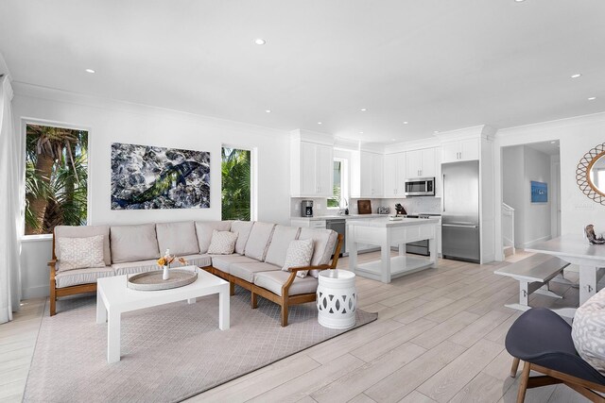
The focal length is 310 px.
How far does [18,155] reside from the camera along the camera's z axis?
3.86 metres

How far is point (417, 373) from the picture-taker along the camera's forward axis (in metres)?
2.26

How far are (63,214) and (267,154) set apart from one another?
337 centimetres

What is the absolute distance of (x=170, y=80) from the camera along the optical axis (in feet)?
11.9

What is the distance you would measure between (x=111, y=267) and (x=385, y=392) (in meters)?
3.39

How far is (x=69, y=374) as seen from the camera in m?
2.21

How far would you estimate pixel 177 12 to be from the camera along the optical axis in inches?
91.1

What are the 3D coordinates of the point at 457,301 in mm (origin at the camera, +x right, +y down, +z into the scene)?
(1922, 1246, 3826)

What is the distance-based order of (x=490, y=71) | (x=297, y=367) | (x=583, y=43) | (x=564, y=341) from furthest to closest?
(x=490, y=71) → (x=583, y=43) → (x=297, y=367) → (x=564, y=341)

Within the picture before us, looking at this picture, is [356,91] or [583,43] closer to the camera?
[583,43]

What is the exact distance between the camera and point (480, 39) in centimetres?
266

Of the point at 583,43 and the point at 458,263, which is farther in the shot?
the point at 458,263

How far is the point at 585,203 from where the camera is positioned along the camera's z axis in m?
5.22

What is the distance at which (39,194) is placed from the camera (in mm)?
4137

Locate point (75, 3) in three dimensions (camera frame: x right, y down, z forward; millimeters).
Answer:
(-1628, -1422, 2203)

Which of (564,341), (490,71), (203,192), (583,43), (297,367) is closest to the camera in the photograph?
(564,341)

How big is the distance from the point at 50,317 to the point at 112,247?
1.03m

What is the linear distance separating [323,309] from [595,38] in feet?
11.2

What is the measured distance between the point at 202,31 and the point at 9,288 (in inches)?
130

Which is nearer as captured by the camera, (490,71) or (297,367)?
(297,367)

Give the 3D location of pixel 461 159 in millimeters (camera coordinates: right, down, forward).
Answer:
(3234, -864, 6246)

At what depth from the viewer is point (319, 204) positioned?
6.93 metres

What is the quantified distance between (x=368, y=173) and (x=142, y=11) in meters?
6.12
